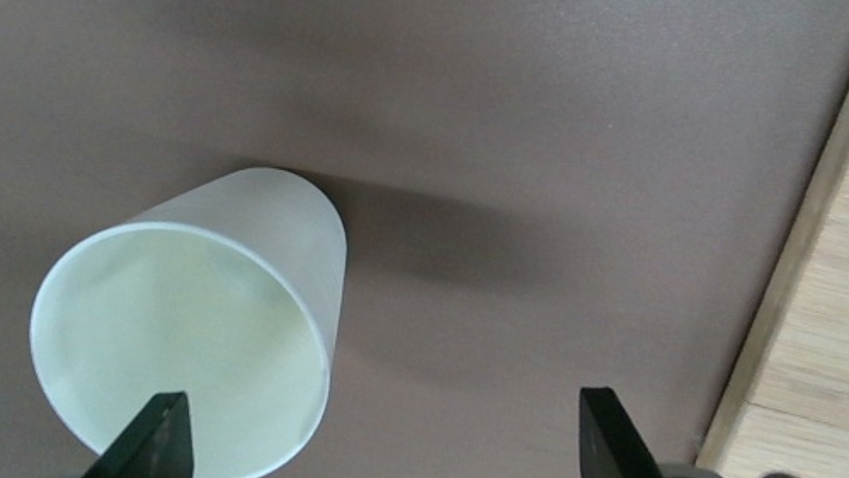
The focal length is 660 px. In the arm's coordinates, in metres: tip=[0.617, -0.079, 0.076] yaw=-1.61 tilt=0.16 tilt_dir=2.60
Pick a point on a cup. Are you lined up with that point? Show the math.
Cup: at (244, 293)
Where the gripper would land: (412, 268)
Gap right in the picture ≈ -0.062 m
Gap up in the picture ≈ -0.009 m
Picture right, in the arm's axes = (cos(yaw), sin(yaw)) = (cos(-1.61), sin(-1.61)) = (-0.039, -0.999)
Picture up, in the arm's axes = (-sin(yaw), cos(yaw)) = (0.999, -0.039)
Move = gap right × picture right + gap up × picture up = -0.062 × (-0.039, -0.999) + (-0.009) × (0.999, -0.039) = (-0.007, 0.062) m
Target = tip + move = (0.617, -0.079) + (-0.007, 0.062) = (0.610, -0.017) m
Length of the move = √((-0.007)² + 0.062²) = 0.062 m
Lined up (within 0.02 m)? 0.062 ≥ 0.02, so no
